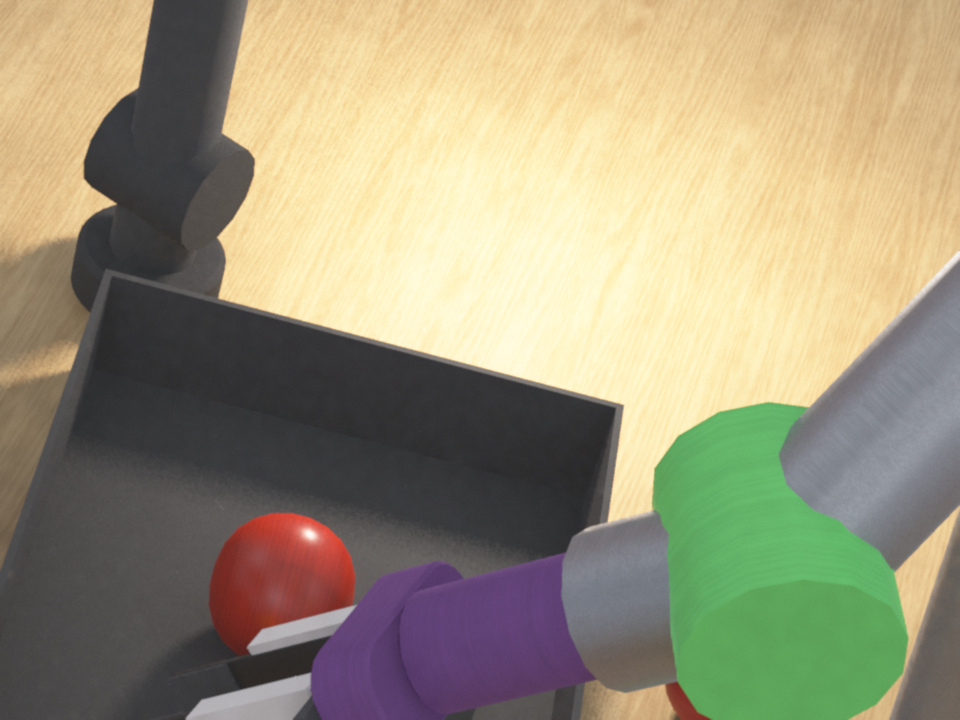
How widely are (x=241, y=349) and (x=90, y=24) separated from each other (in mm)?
359

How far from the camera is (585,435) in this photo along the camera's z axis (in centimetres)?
179.6

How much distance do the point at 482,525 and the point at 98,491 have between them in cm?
21.8

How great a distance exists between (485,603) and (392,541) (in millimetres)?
618

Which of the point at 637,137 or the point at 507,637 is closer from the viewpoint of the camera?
the point at 507,637

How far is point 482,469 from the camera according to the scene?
182.3 cm

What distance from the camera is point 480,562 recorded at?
5.800ft

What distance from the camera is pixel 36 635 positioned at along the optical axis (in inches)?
65.10

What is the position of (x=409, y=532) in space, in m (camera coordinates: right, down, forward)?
(-0.039, 0.096, 1.772)

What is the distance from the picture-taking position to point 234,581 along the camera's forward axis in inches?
64.12

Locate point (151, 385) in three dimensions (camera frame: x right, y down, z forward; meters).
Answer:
(-0.188, 0.015, 1.812)

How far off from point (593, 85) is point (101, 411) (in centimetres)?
49.7

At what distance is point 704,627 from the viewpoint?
1064mm

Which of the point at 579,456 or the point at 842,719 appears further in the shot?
the point at 579,456

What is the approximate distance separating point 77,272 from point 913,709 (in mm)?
733

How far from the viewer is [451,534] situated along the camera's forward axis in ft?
5.836

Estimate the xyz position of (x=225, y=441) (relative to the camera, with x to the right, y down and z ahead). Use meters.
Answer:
(-0.144, 0.046, 1.792)

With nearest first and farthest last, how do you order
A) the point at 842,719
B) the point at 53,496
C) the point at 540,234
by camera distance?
the point at 842,719
the point at 53,496
the point at 540,234

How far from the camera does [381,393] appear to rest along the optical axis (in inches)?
70.67

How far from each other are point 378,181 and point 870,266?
1.067 ft

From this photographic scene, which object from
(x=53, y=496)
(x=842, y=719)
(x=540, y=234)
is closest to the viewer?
(x=842, y=719)

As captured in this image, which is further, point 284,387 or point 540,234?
point 540,234

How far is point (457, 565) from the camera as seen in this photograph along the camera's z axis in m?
1.762
